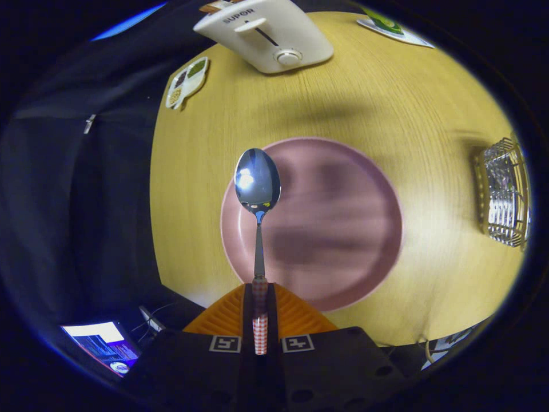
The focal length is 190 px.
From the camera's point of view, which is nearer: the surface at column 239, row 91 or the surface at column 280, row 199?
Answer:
The surface at column 280, row 199.
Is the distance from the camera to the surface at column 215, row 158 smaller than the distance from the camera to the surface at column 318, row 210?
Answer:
No.
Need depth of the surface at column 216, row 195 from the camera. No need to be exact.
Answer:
29 cm.
